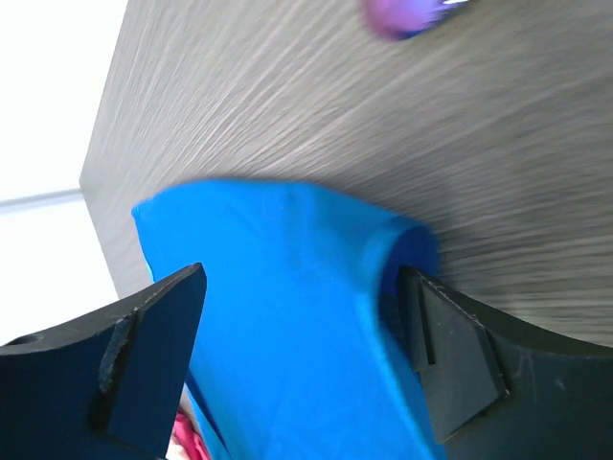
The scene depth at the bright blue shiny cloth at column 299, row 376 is two hundred sixty-nine millimetres.
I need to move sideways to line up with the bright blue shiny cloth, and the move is three millimetres to the left.
